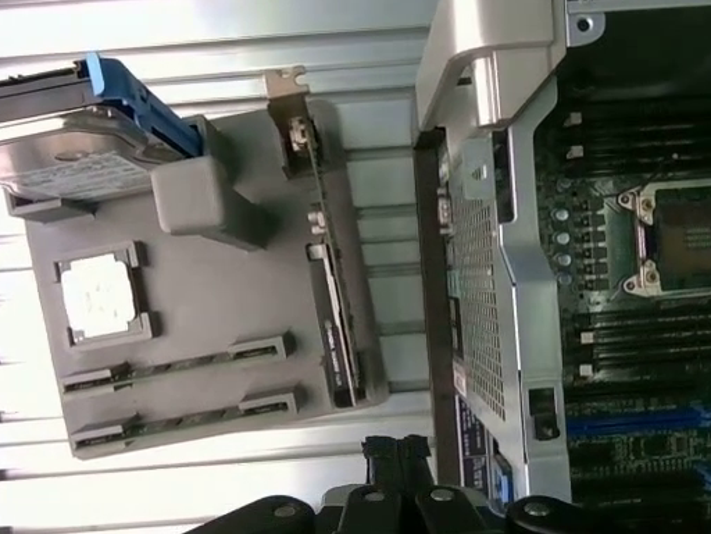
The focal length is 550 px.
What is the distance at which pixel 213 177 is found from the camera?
0.229 metres

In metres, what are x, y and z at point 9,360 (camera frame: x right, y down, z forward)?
(-0.240, 0.065, 0.378)

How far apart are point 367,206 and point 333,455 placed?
17.1 centimetres

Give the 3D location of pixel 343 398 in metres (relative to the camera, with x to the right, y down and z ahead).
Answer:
(-0.006, 0.071, 0.295)

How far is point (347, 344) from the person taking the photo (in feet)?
0.964

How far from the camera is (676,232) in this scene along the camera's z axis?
35.0 centimetres

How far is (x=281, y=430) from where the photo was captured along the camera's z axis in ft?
1.211

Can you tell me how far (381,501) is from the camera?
0.103 meters

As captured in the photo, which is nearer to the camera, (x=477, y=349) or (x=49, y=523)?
(x=477, y=349)

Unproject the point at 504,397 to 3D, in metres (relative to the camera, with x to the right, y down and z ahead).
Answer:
(0.063, 0.054, 0.225)

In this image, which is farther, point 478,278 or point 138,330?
point 138,330

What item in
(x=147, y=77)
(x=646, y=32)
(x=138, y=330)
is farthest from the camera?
(x=147, y=77)

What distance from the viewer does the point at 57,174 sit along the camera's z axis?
28.5 centimetres

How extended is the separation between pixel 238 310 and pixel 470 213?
17.1cm

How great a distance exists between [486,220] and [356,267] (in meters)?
0.144

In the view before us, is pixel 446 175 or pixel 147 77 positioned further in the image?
pixel 147 77

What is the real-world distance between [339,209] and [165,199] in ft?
0.502

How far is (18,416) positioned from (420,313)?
0.940ft

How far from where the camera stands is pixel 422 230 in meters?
0.357

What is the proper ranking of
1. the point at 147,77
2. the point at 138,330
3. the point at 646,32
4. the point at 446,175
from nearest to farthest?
the point at 646,32 < the point at 446,175 < the point at 138,330 < the point at 147,77

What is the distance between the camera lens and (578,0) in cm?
20.6

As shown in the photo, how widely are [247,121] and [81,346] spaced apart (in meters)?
0.182

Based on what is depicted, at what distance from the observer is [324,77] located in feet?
1.233
